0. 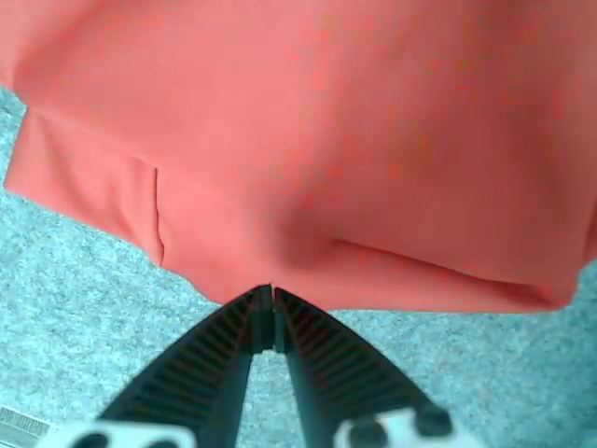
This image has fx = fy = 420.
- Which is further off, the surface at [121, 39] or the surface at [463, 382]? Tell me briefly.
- The surface at [463, 382] is further away.
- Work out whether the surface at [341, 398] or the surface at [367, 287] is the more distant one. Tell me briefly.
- The surface at [367, 287], it's more distant.
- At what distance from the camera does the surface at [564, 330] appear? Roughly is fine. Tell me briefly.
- 21 cm, roughly.
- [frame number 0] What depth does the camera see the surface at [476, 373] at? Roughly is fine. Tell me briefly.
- It's about 22 cm away.
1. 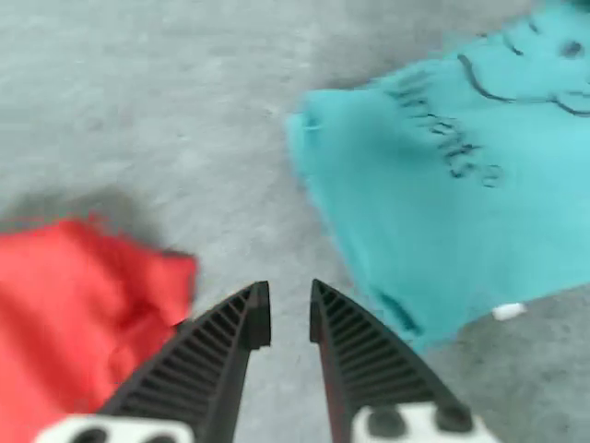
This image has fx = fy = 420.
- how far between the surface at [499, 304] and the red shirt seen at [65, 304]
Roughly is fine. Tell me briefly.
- Around 23 cm.
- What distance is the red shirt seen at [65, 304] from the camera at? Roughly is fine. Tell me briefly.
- Looks like 20 cm.
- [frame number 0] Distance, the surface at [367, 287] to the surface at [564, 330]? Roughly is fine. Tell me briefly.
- Somewhere around 13 cm.
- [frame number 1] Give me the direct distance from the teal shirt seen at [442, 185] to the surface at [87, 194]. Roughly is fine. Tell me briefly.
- About 21 cm apart.
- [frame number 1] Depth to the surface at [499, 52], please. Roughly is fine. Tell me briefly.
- It's about 24 cm away.
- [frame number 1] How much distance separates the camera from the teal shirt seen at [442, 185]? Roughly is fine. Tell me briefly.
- Its depth is about 24 cm.
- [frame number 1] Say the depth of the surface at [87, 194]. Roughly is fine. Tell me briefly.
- Approximately 26 cm.
